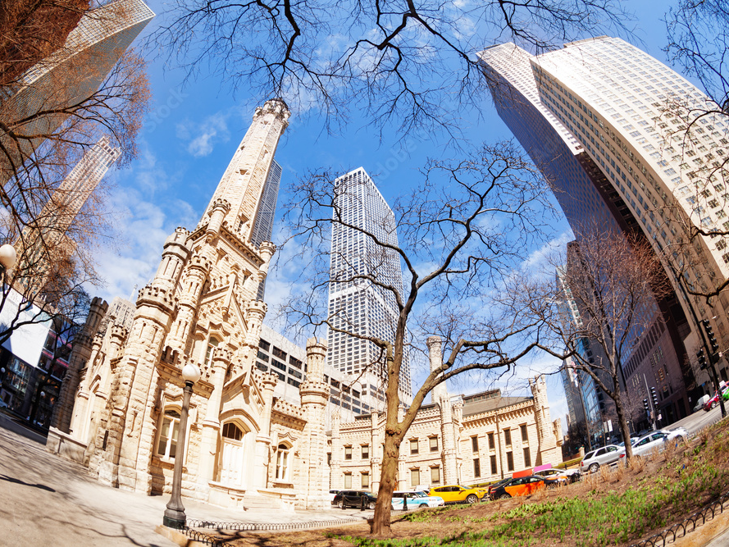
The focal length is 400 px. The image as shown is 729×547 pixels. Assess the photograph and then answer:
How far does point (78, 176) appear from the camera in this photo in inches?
402

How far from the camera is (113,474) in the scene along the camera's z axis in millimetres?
14951

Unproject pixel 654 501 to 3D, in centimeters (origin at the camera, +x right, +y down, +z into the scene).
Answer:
(610, 481, 852)

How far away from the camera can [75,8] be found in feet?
20.8

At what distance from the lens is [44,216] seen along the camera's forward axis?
790 centimetres

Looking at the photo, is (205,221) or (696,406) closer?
(205,221)

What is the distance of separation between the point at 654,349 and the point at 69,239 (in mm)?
89187

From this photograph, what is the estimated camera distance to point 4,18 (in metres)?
7.19

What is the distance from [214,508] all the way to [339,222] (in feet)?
47.2

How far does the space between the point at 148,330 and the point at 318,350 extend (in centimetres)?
1133

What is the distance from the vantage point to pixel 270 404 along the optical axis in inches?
936

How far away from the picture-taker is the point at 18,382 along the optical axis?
6400cm

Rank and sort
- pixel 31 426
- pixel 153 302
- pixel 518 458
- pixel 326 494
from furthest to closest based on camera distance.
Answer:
1. pixel 518 458
2. pixel 31 426
3. pixel 326 494
4. pixel 153 302

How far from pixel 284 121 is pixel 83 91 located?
430cm

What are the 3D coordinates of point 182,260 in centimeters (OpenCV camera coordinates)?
(-980, -70, 2111)

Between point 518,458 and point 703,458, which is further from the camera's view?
point 518,458

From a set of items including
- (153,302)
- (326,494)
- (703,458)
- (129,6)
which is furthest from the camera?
(326,494)

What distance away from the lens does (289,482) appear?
24.5 meters

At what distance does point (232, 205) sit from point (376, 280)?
21710mm

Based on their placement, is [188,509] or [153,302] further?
[153,302]

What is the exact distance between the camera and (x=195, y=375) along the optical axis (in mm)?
11210

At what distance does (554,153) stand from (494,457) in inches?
1458

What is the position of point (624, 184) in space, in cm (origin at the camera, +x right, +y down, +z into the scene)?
(4465, -1538, 6950)
